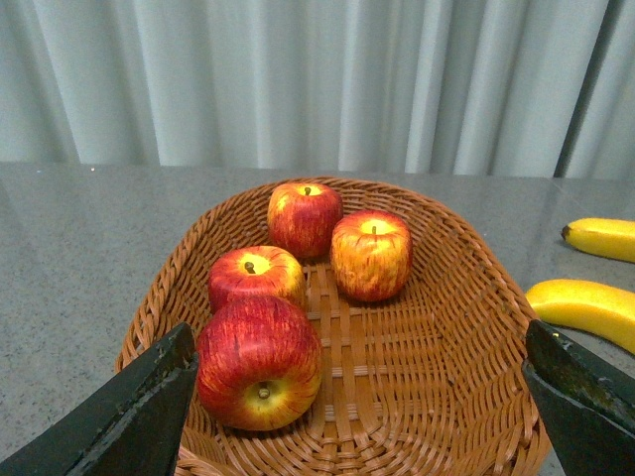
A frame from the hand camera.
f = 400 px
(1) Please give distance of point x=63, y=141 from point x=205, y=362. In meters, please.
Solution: 0.668
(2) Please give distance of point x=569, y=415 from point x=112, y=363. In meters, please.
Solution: 0.290
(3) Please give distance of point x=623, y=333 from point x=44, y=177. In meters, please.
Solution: 0.763
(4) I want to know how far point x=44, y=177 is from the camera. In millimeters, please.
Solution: 624
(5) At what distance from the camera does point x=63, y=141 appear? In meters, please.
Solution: 0.685
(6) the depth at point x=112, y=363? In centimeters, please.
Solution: 28.5
